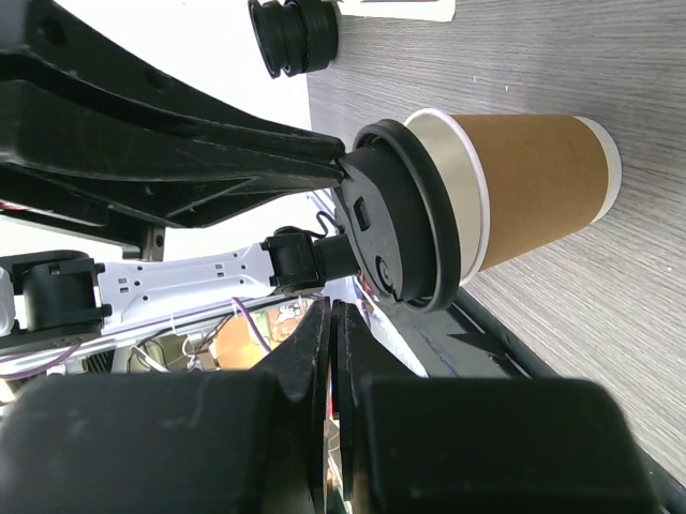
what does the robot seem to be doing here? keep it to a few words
putting on or removing a cup lid

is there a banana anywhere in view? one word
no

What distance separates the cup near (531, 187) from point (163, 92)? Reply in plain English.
My estimate is 14.9 centimetres.

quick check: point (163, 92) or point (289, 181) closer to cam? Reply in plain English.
Going with point (163, 92).

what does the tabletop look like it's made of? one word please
wood

